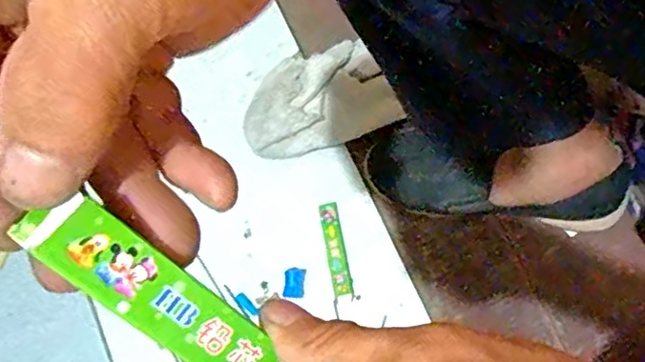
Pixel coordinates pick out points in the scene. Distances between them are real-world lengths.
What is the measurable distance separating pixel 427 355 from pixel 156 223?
84 millimetres

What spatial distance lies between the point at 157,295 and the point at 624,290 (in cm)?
56.9

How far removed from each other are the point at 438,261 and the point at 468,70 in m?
0.21

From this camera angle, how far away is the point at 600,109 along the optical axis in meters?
0.50

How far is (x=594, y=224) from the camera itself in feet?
1.95

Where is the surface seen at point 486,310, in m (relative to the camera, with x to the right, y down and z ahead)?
(0.173, 0.136, 0.625)

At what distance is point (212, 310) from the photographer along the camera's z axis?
0.565 ft

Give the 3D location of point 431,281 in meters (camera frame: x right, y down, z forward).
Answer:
(0.116, 0.106, 0.636)

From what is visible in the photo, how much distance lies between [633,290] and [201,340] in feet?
1.84

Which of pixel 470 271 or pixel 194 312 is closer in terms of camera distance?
pixel 194 312

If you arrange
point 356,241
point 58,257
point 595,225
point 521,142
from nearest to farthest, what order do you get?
1. point 58,257
2. point 521,142
3. point 595,225
4. point 356,241

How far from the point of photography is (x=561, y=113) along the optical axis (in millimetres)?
513

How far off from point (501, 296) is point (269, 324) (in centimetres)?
49.9

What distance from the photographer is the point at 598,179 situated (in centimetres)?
55.2

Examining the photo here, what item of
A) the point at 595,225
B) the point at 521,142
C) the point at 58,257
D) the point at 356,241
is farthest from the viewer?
the point at 356,241

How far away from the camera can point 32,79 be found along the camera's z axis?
14.6cm

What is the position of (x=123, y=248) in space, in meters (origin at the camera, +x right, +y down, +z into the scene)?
(-0.049, 0.017, 0.164)

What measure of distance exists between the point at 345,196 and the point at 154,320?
20.02 inches

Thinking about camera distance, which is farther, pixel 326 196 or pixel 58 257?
pixel 326 196

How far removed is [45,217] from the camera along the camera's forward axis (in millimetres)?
161

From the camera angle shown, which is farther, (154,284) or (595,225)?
(595,225)

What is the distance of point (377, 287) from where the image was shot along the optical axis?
2.095 ft

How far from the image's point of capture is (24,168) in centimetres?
15.3
